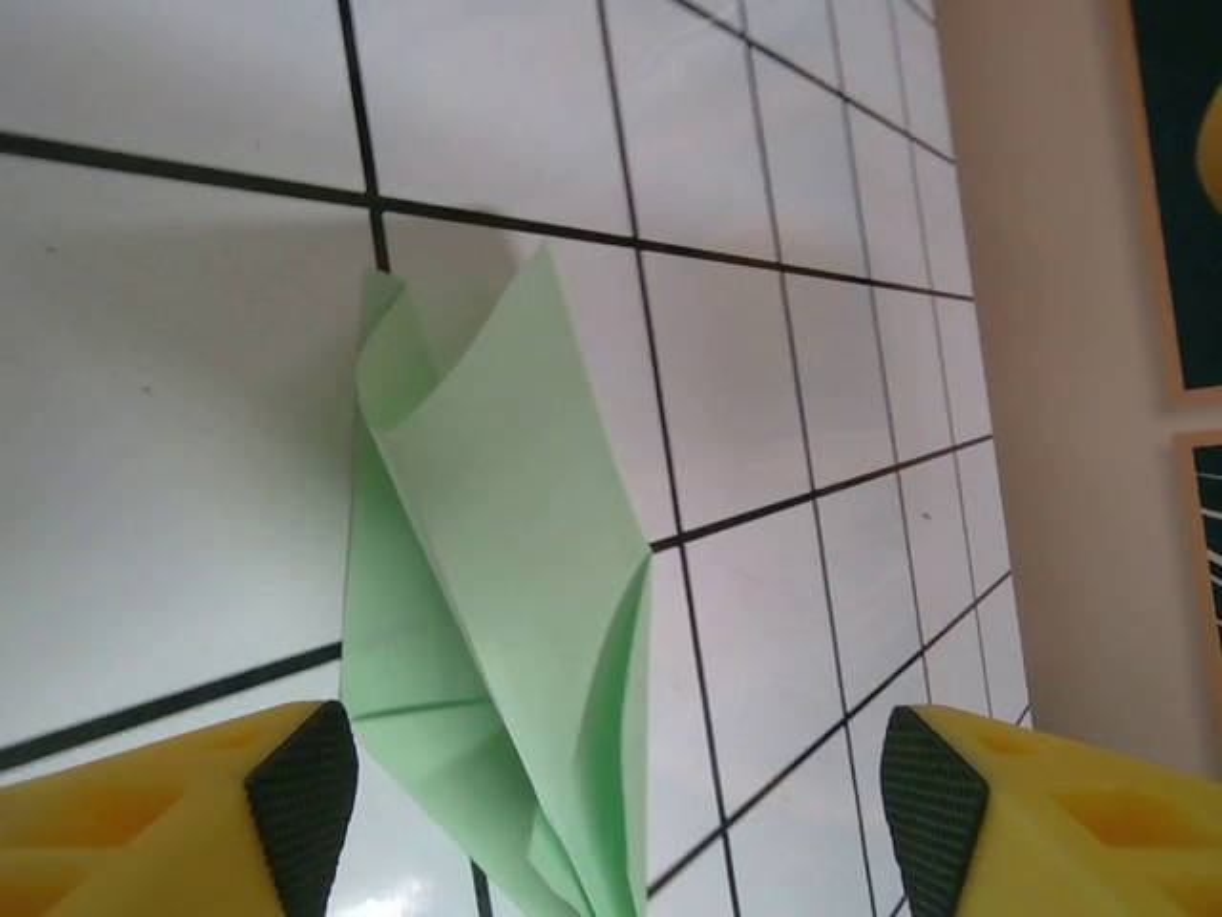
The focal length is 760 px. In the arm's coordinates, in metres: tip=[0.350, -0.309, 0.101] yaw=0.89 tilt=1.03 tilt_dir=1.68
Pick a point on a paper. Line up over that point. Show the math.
Paper: pixel (499, 610)
Going straight down, the gripper lands at: (279, 690)
Error right in the image ≈ 0.056 m
Error up in the image ≈ 0.016 m
Image right, in the arm's axes = (cos(yaw), sin(yaw)) = (cos(0.89), sin(0.89)) = (0.629, 0.777)
Image up, in the arm's axes = (-sin(yaw), cos(yaw)) = (-0.777, 0.629)
Move = error right × image right + error up × image up = 0.056 × (0.629, 0.777) + 0.016 × (-0.777, 0.629) = (0.023, 0.054) m
Goal = tip + move = (0.350, -0.309) + (0.023, 0.054) = (0.373, -0.255) m
Distance to move = √(0.023² + 0.054²) = 0.059 m
Lined up before the move (within 0.02 m)? 0.059 ≥ 0.02, so no
